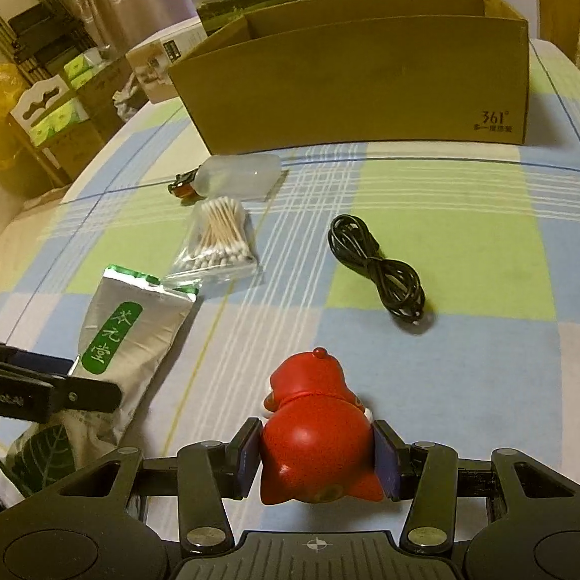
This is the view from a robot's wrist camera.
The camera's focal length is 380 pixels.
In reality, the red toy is 0.036 m wide.
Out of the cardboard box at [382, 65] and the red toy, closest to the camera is the red toy.
